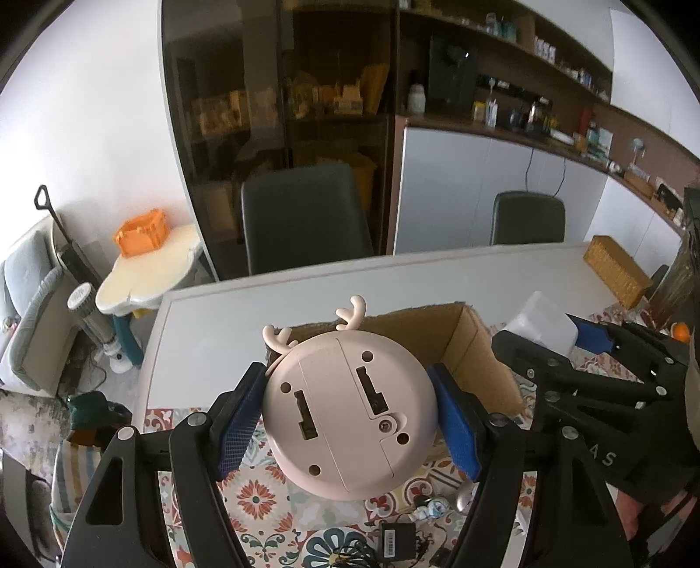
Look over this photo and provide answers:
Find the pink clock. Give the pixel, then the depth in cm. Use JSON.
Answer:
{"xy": [350, 415], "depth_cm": 8.7}

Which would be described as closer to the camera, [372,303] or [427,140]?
[372,303]

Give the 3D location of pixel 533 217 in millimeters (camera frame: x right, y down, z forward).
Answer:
(569, -244, 653)

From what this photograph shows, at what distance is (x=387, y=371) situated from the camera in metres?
0.093

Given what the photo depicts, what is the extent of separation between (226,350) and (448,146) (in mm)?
987

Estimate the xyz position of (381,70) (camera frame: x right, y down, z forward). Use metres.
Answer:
(0.127, -0.845, 0.728)

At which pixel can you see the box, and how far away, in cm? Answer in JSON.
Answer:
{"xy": [473, 350], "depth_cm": 29.4}

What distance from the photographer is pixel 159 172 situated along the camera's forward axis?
1.051 metres

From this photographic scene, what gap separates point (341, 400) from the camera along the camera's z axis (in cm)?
9.0

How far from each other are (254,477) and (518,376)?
442 millimetres

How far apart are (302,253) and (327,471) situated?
31.70 inches

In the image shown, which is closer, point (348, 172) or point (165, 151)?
point (348, 172)

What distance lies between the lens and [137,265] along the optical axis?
103.5 centimetres

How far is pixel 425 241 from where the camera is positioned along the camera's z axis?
3.786 feet

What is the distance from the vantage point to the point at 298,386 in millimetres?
94

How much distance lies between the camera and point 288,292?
0.533 metres

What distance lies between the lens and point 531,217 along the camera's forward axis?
65.2 cm

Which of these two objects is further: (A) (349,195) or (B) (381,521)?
(A) (349,195)

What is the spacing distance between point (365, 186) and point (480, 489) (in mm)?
1199
